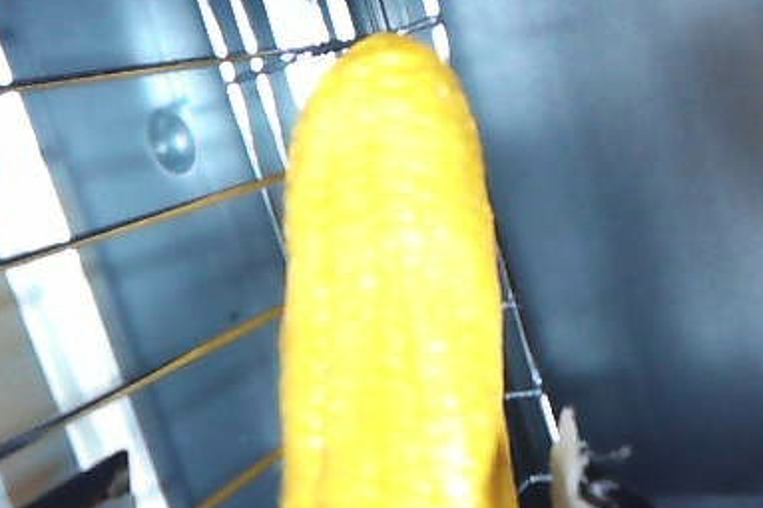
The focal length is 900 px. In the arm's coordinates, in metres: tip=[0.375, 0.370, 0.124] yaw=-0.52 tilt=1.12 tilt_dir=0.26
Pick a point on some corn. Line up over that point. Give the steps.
Corn: at (397, 425)
Where the gripper would land: (336, 476)
Gap right in the image ≈ 0.007 m
Gap up in the image ≈ 0.008 m
Image right, in the arm's axes = (cos(yaw), sin(yaw)) = (cos(-0.52), sin(-0.52)) = (0.868, -0.497)
Image up, in the arm's axes = (-sin(yaw), cos(yaw)) = (0.497, 0.868)
Move = gap right × image right + gap up × image up = 0.007 × (0.868, -0.497) + 0.008 × (0.497, 0.868) = (0.010, 0.003) m
Target = tip + move = (0.375, 0.370) + (0.010, 0.003) = (0.385, 0.373) m
Distance to move = √(0.010² + 0.003²) = 0.010 m
Already lined up (within 0.02 m)? 0.010 < 0.02, so yes
